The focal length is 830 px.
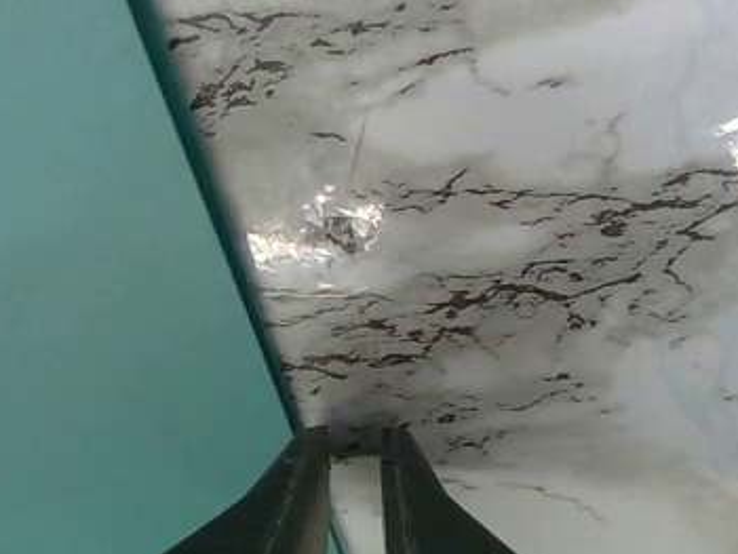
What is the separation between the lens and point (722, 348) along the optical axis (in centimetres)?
12.7

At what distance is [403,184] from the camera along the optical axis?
0.127m

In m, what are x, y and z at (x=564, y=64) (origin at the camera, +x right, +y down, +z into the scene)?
(0.027, -0.029, 0.114)

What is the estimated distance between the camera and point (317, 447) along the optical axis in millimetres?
133

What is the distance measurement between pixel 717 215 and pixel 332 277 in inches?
2.35

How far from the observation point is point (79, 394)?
16.0cm

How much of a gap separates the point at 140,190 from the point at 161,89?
18mm

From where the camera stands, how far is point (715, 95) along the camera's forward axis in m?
0.111

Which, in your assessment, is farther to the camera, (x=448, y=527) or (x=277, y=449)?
(x=277, y=449)

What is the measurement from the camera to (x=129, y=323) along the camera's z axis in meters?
0.150

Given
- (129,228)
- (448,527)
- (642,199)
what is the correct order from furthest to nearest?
(129,228) > (642,199) > (448,527)

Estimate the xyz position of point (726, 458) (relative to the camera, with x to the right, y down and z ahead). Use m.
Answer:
(0.060, 0.030, 0.135)

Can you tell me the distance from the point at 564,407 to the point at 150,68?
0.279ft

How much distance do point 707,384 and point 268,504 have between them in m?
0.073

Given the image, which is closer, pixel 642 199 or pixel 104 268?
pixel 642 199

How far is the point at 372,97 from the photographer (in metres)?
0.122

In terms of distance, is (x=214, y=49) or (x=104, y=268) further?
(x=104, y=268)

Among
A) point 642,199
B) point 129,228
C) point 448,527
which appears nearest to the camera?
point 448,527

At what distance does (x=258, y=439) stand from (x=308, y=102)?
6.6cm

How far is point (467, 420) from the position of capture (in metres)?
0.143

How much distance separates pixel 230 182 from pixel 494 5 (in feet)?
0.159

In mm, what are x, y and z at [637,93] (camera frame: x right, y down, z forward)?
(37, -25, 114)

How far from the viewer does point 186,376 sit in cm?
15.3
